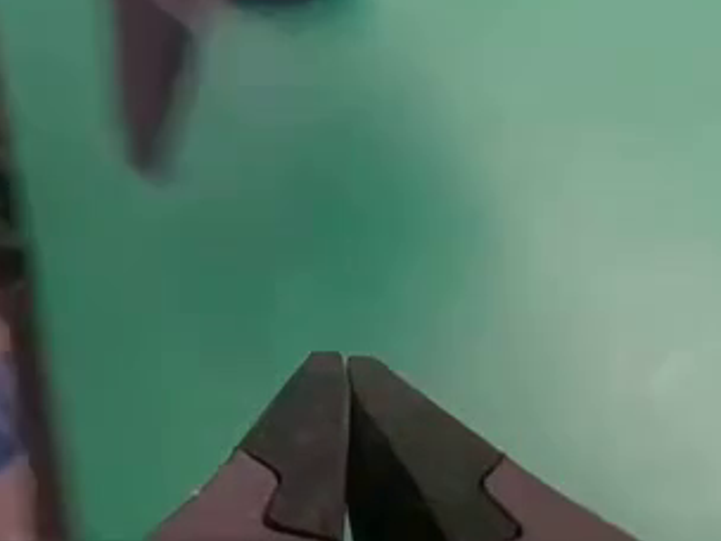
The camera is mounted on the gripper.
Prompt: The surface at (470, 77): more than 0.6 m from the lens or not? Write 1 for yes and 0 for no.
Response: 0

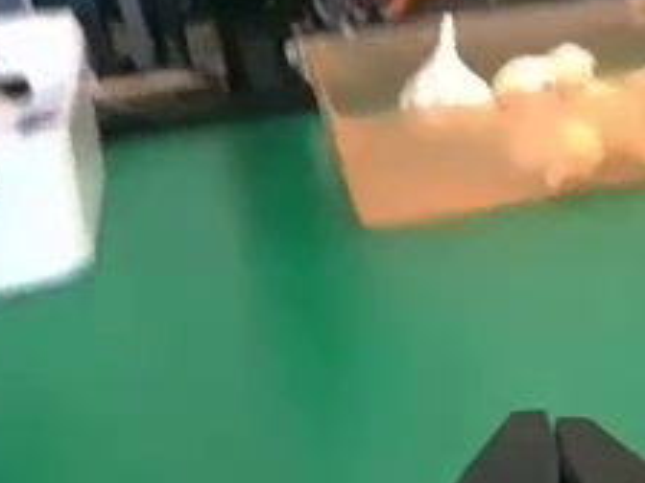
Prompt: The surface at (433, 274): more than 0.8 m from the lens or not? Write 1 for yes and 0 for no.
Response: 0

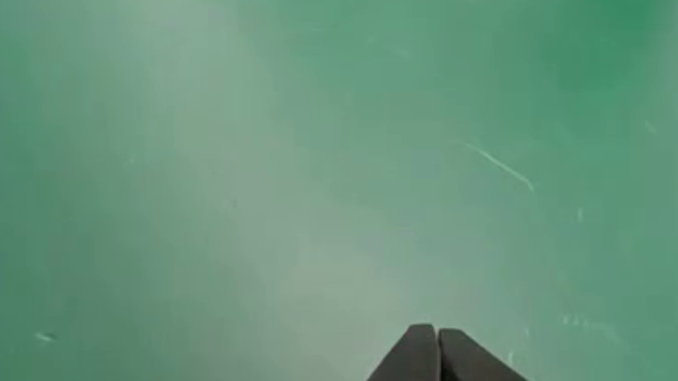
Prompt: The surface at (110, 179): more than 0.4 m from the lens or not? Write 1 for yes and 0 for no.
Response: 0

